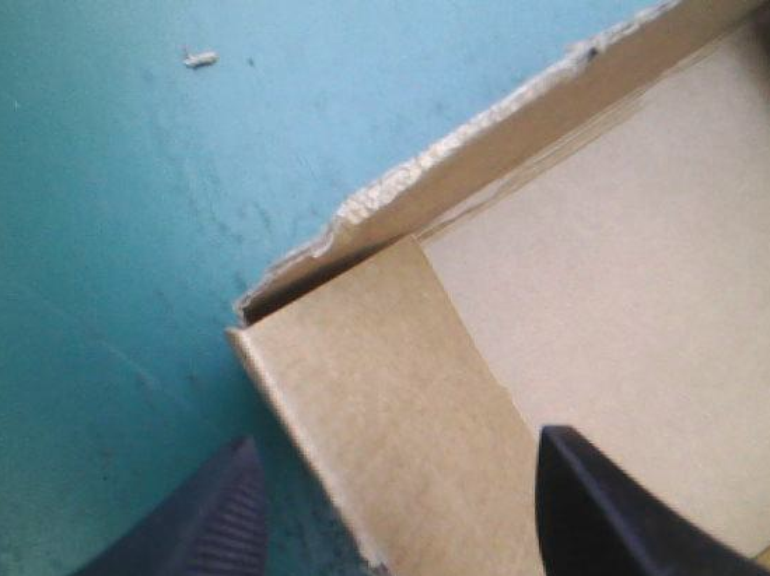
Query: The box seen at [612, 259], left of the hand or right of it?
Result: right
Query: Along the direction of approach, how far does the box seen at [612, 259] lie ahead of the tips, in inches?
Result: 6
